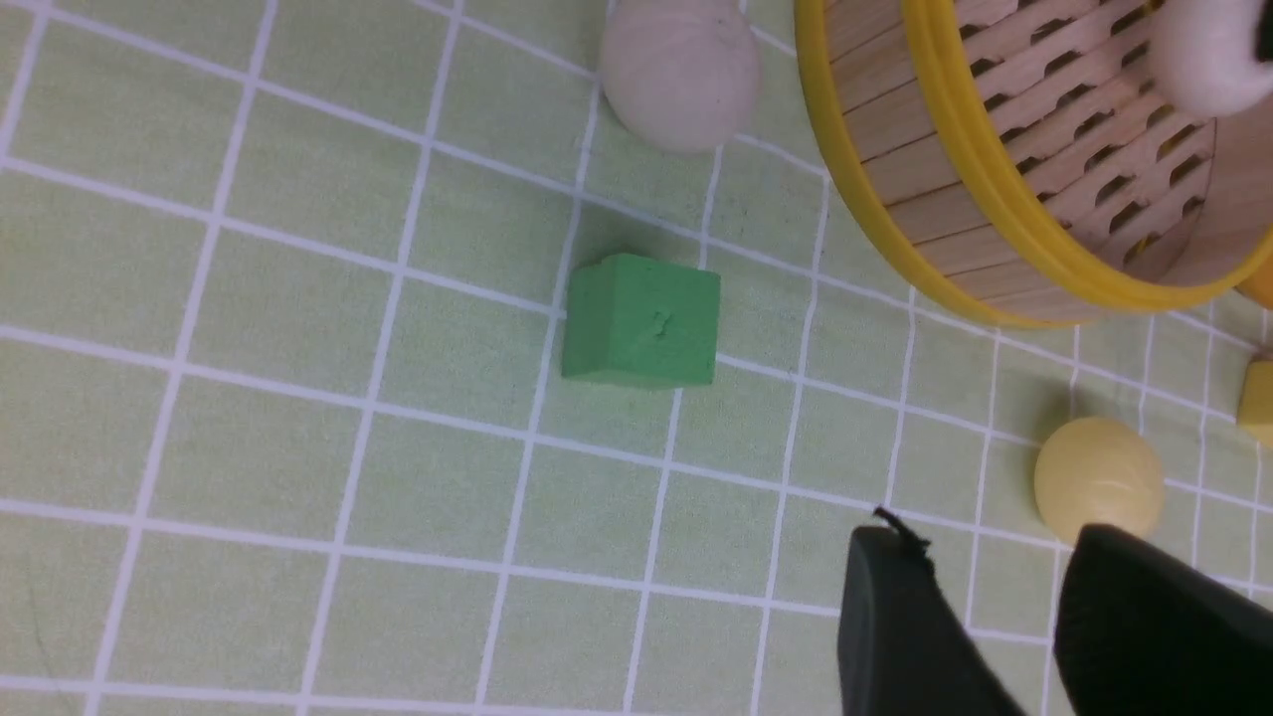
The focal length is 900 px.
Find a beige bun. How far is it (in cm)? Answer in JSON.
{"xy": [681, 73], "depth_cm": 27.1}
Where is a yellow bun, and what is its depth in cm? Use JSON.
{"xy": [1096, 478], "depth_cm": 34.7}
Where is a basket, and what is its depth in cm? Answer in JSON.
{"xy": [956, 199], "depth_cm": 29.7}
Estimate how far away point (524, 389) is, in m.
0.276
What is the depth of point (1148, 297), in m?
0.316
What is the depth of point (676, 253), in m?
0.307
